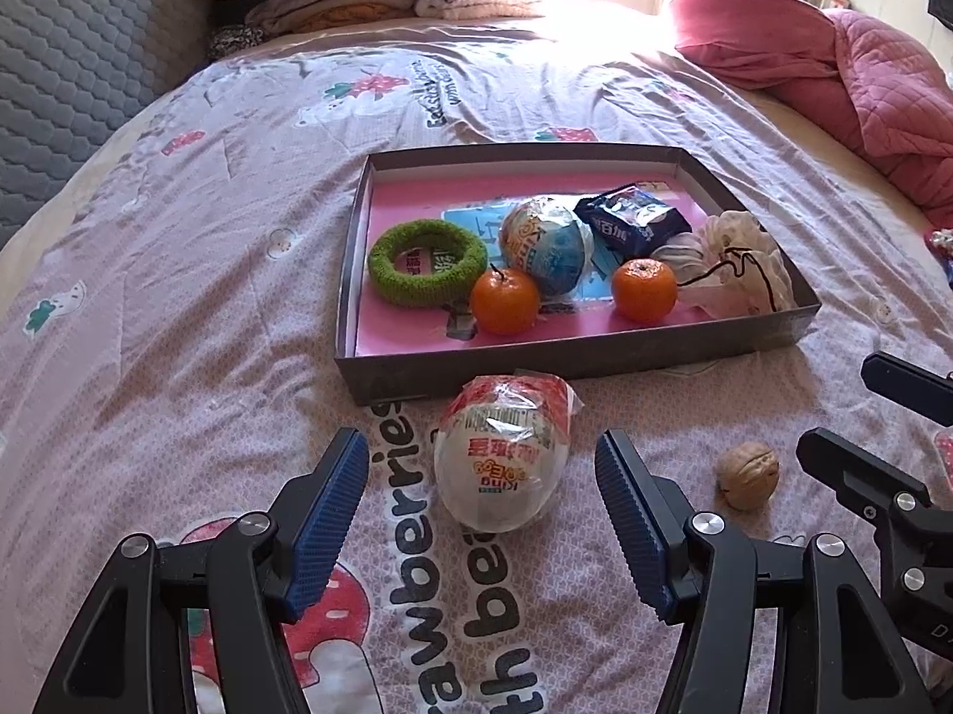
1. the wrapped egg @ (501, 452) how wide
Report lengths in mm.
55 millimetres
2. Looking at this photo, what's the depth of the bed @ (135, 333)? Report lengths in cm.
24.0 centimetres
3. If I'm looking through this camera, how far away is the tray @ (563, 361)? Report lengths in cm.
22.1 centimetres
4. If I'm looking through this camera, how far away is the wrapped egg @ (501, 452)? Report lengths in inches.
6.1 inches
